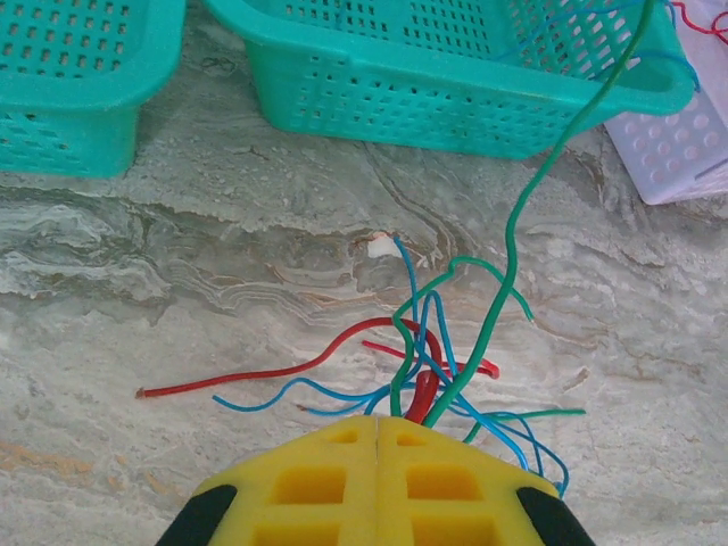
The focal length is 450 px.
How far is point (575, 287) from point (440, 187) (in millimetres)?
115

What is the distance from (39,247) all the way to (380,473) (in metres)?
0.229

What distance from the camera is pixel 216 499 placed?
2.40 inches

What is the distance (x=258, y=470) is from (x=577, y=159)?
0.359 metres

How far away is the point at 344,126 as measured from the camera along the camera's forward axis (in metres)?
0.271

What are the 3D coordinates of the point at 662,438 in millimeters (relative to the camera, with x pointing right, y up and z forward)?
(187, -105, 282)

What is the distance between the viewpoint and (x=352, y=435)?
0.267ft

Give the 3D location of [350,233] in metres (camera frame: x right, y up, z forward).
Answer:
(-0.011, 0.024, 0.271)

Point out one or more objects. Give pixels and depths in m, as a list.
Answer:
- marbled bench (172,274): 0.233 m

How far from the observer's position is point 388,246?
0.276 m

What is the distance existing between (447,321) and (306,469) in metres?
0.206

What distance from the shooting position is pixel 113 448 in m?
0.198

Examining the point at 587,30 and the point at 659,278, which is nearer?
the point at 587,30

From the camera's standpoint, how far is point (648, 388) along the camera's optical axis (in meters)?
0.293

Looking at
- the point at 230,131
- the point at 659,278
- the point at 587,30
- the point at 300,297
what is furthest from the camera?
the point at 659,278

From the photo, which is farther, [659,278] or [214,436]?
[659,278]

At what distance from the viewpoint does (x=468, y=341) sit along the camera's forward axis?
26.8 centimetres

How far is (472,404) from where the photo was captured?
0.254m
